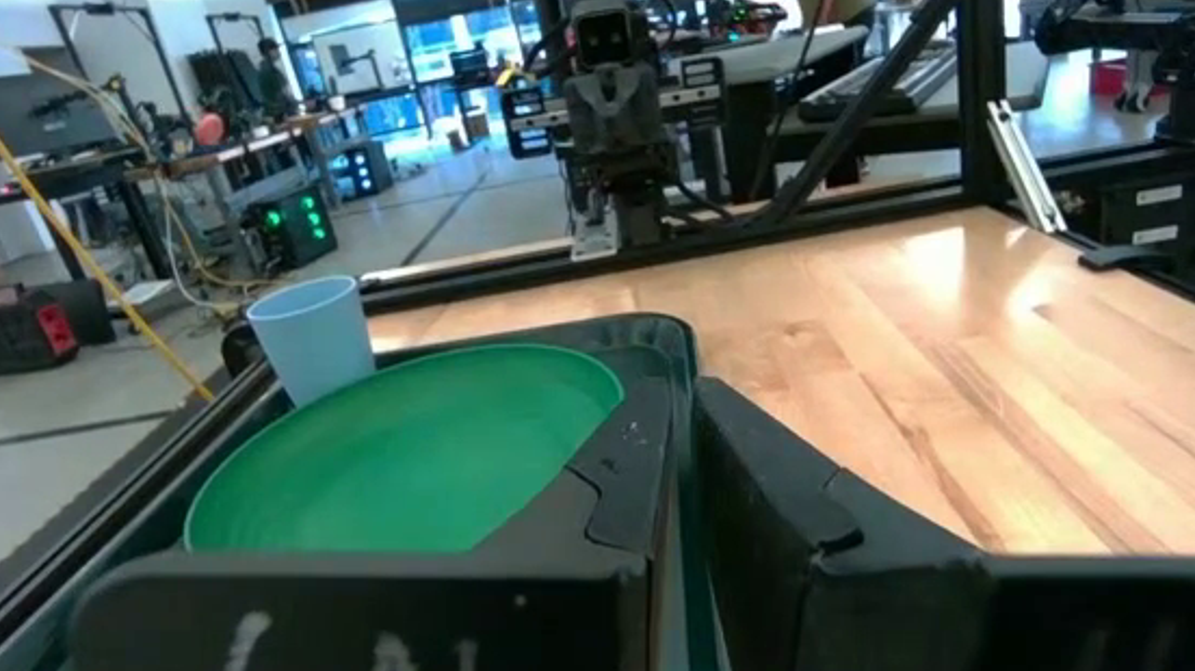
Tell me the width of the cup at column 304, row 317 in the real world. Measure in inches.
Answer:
2.8 inches
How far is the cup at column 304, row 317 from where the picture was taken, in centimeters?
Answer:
48.8 centimeters
